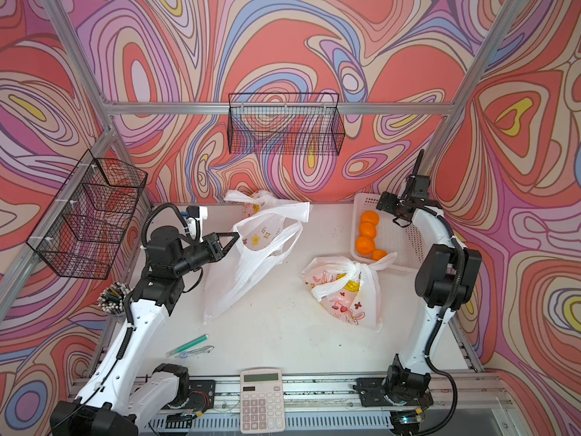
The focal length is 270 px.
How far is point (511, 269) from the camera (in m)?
0.720
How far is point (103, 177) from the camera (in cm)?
87.9
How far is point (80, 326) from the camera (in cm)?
80.4
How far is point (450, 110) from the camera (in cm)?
91.3
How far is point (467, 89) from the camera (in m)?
0.857
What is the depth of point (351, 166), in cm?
112.5
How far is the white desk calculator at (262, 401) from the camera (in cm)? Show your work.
Real size ≈ 11.9 cm
Edge pixels: (240, 401), (284, 401)
Size in pixels = 284 − 240 = 44 px
Depth = focal length × real size ÷ size in pixels = 270 × 11.9 ÷ 44 = 73.0 cm
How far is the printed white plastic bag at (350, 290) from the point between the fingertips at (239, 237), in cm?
39.8
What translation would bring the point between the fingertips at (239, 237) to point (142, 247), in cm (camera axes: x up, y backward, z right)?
-1.7, 16.8, -17.7
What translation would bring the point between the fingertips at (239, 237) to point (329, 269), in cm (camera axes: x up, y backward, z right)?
-10.6, -13.9, 27.1
